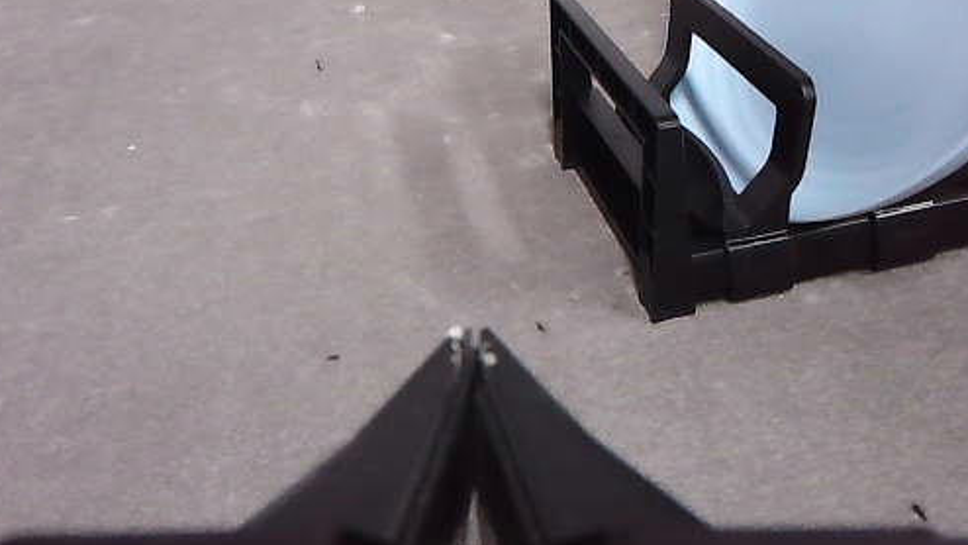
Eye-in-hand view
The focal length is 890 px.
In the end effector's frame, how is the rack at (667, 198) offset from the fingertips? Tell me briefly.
Move 6.3 centimetres right, 3.4 centimetres down and 14.9 centimetres forward.
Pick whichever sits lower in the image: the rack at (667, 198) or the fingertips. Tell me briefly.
The fingertips are lower in the image.
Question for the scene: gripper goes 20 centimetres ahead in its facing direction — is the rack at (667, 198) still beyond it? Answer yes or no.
no
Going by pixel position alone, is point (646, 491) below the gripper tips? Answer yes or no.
Yes.
